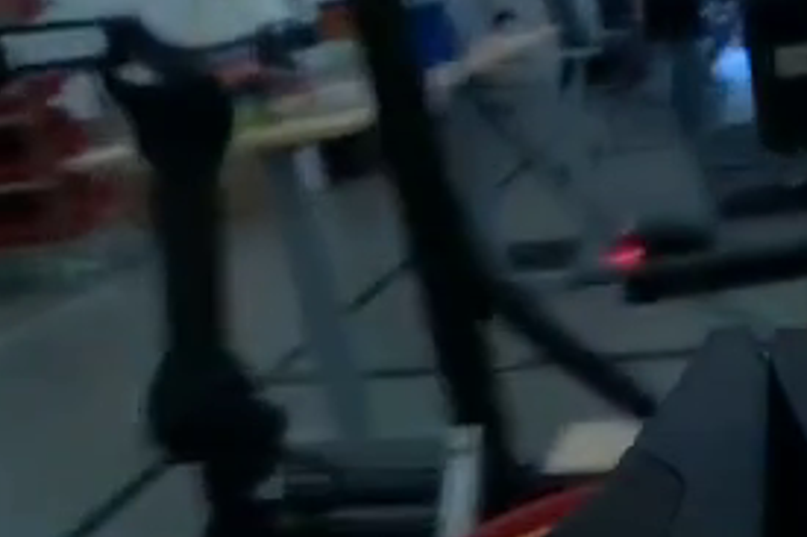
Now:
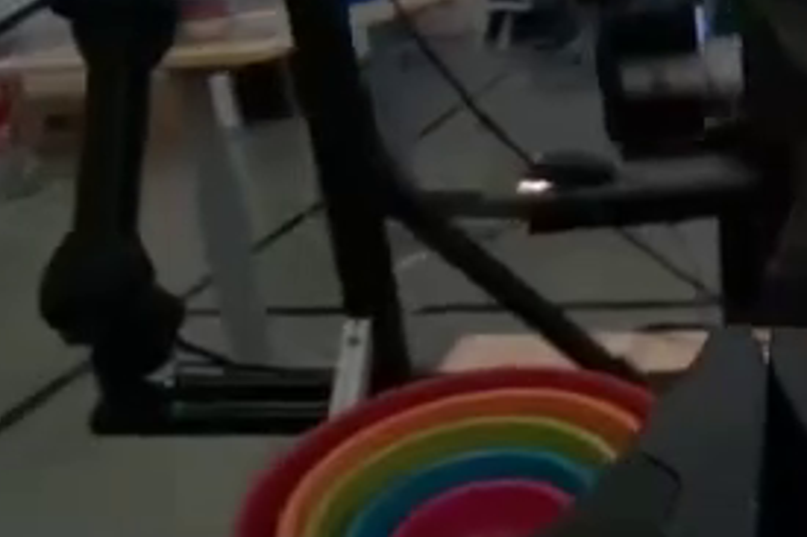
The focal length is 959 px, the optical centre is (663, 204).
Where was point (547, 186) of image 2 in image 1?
[639, 254]
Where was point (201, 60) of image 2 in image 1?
[284, 137]
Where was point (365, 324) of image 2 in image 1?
[475, 432]
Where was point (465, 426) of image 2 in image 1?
out of view
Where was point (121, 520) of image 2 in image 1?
out of view
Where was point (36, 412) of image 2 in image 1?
[148, 488]
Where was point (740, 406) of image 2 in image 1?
on the gripper
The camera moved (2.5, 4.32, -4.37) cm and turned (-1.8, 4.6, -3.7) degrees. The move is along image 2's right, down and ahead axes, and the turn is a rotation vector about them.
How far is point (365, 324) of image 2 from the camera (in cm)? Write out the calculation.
Match in image 1: (475, 432)
Lens distortion: small
Without the rotation = (475, 432) rotated by (1.8, -4.6, 3.7) degrees = (382, 389)
Disparity in y = 389 - 324 = 65 px
Pixels from centre = 389 - 204 = 185 px
Depth = (focal length * move down - pixels from centre * move ahead) / disparity = (959 * 4.32 - 185 * (-4.37)) / 65 = (4142.88 - (-808.45)) / 65 = 4951.33 / 65 = 76.2 cm
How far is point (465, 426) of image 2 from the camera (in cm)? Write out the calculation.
Match in image 1: out of view, so can't triangulate
Estimated depth ≈ 62.7 cm
